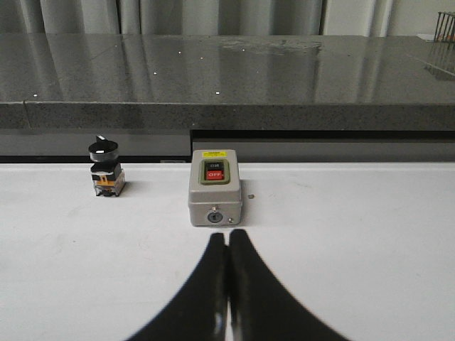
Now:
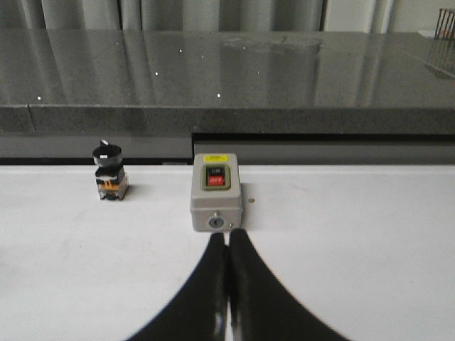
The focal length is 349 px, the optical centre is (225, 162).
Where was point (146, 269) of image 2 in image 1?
[142, 264]
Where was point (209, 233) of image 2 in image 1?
[208, 229]
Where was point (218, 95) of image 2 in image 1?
[217, 93]
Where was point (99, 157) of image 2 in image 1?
[95, 152]
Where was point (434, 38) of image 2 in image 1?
[433, 41]
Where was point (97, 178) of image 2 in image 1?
[92, 174]
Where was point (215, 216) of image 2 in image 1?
[213, 210]
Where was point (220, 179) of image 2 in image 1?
[219, 173]
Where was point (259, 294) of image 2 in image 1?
on the gripper
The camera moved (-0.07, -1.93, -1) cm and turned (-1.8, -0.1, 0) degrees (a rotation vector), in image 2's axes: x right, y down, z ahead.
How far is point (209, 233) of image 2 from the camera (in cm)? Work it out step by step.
Match in image 1: (208, 229)
Lens distortion: small
Corrected for the turn = (208, 229) rotated by (1.8, 0.1, 0) degrees = (209, 218)
Disparity in y = 218 - 233 = -15 px
Pixels from centre = 218 - 162 = 56 px
Depth = (focal length · move down - pixels from centre · move ahead) / disparity = (349 · (-1.93) - 56 · (-1)) / (-15) = (-673.57 - (-56)) / (-15) = -617.57 / (-15) = 41.2 cm
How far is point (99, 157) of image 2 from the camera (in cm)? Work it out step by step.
Match in image 1: (95, 152)
Lens distortion: small
Corrected for the turn = (95, 152) rotated by (1.8, 0.1, 0) degrees = (96, 141)
Disparity in y = 141 - 157 = -16 px
Pixels from centre = 141 - 162 = -21 px
Depth = (focal length · move down - pixels from centre · move ahead) / disparity = (349 · (-1.93) - (-21) · (-1)) / (-16) = (-673.57 - 21) / (-16) = -694.57 / (-16) = 43.4 cm
